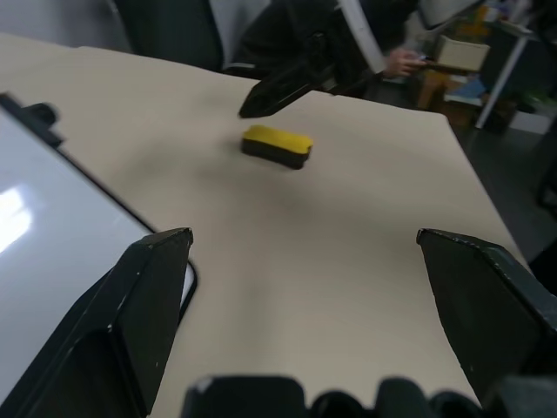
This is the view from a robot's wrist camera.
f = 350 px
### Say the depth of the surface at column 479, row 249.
approx. 7.5 centimeters

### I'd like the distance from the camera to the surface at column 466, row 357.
approx. 7.7 centimeters

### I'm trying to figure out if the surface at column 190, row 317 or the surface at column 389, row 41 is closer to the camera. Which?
the surface at column 190, row 317

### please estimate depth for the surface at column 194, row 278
approx. 22.4 centimeters

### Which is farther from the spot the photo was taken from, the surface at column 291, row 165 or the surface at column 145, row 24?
the surface at column 145, row 24

